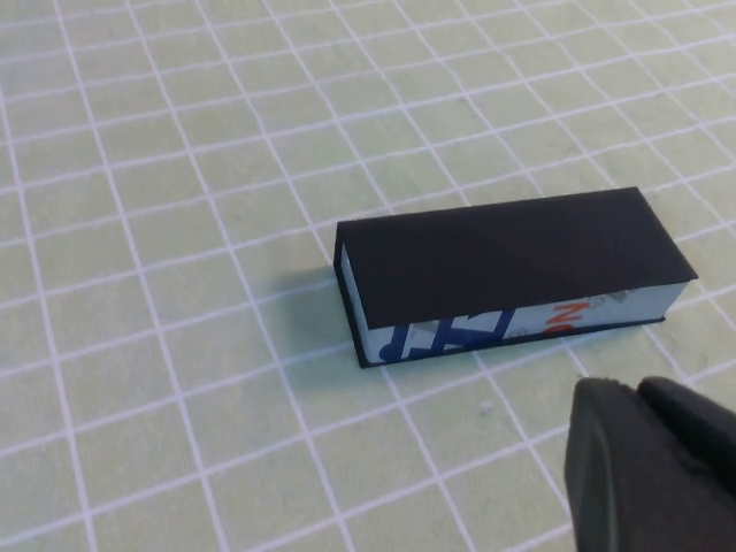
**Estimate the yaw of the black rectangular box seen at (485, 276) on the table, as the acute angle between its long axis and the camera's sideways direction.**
About 13 deg

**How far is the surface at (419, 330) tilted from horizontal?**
About 87 deg

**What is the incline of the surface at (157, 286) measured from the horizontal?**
About 0 deg

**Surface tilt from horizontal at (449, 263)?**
About 2 deg

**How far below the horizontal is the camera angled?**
About 51 deg

